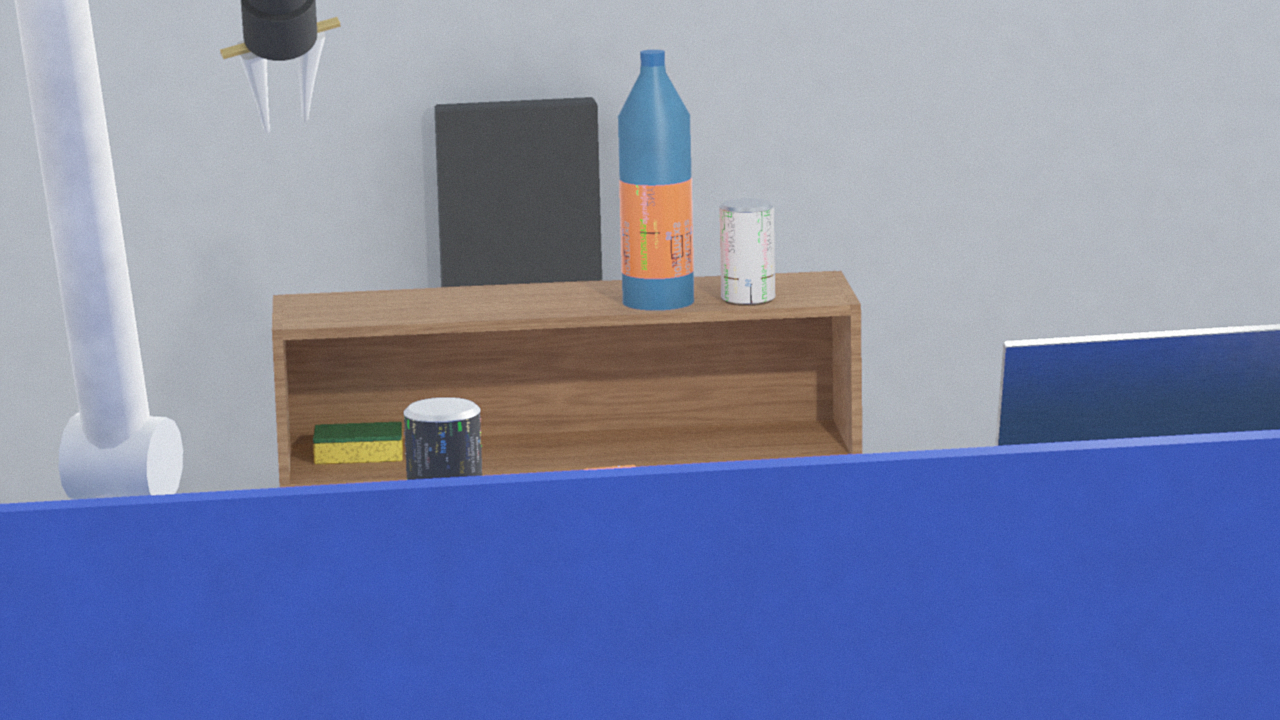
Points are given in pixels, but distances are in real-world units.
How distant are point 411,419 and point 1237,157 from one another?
11.970ft

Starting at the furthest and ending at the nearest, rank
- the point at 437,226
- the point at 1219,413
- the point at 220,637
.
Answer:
the point at 437,226
the point at 1219,413
the point at 220,637

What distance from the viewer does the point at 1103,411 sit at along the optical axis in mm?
3229

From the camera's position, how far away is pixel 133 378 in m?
3.277

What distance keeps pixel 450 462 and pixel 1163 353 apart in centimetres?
62.5

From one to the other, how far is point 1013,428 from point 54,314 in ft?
12.155

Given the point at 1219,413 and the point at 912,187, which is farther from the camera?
the point at 912,187

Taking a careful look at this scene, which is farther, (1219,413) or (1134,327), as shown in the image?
(1134,327)

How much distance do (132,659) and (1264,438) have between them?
793 millimetres

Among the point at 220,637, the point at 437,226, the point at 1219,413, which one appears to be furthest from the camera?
the point at 437,226

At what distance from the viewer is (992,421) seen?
22.552ft

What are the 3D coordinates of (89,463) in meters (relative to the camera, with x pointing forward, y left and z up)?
(3.296, 0.464, -0.087)

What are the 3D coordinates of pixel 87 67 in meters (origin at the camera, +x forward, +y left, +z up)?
(3.160, 0.446, 0.236)

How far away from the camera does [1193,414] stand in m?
3.244

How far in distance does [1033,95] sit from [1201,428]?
11.563 feet

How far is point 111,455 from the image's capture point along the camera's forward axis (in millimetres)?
3290

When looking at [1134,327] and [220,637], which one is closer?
[220,637]

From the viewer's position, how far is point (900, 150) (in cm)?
673.8

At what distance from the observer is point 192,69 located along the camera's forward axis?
6602 millimetres

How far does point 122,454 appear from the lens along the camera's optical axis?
10.785ft

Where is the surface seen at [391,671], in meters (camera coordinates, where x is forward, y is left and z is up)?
(2.673, 0.170, -0.213)

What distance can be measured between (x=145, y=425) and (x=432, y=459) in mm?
253

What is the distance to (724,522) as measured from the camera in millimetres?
2676
